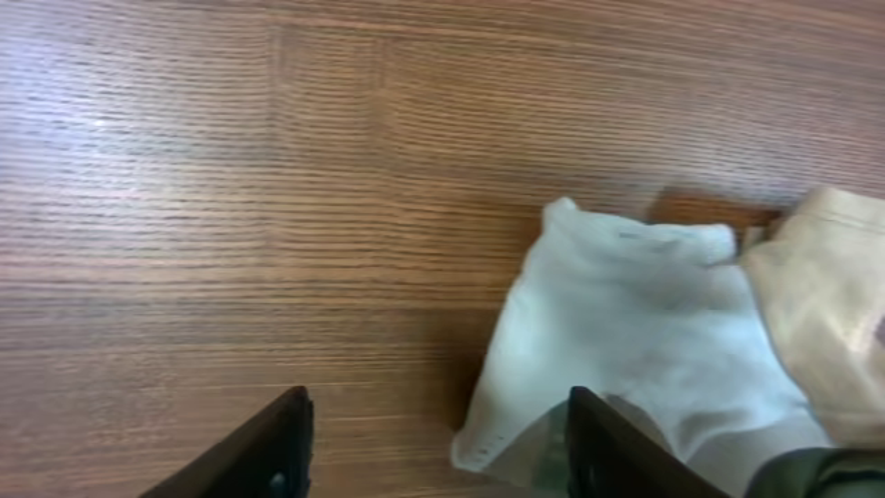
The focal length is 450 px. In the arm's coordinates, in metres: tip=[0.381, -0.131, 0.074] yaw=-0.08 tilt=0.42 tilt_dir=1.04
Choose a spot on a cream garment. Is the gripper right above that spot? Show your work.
Cream garment: at (816, 270)
Spot straight below the gripper: (400, 317)
Gap right in the image ≈ 0.165 m
Gap up in the image ≈ 0.019 m
Image right, in the arm's axes = (cos(yaw), sin(yaw)) = (cos(-0.08), sin(-0.08)) = (0.997, -0.080)
Image up, in the arm's axes = (-sin(yaw), cos(yaw)) = (0.080, 0.997)
Move = gap right × image right + gap up × image up = 0.165 × (0.997, -0.080) + 0.019 × (0.080, 0.997) = (0.166, 0.006) m
Goal = tip + move = (0.381, -0.131) + (0.166, 0.006) = (0.547, -0.125) m
Distance to move = √(0.166² + 0.006²) = 0.166 m
Lined up (within 0.02 m)? 0.166 ≥ 0.02, so no
